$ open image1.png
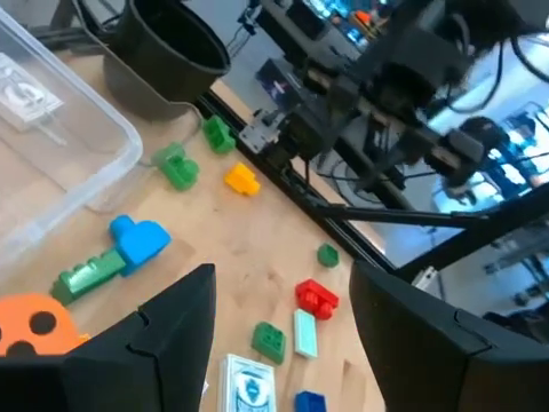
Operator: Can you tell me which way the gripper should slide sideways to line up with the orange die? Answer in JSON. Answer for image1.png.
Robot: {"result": "left"}
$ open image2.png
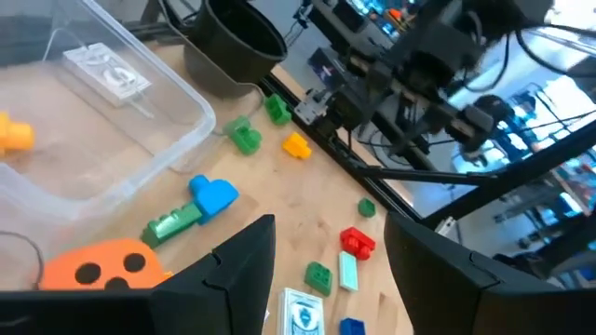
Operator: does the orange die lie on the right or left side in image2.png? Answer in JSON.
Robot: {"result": "left"}
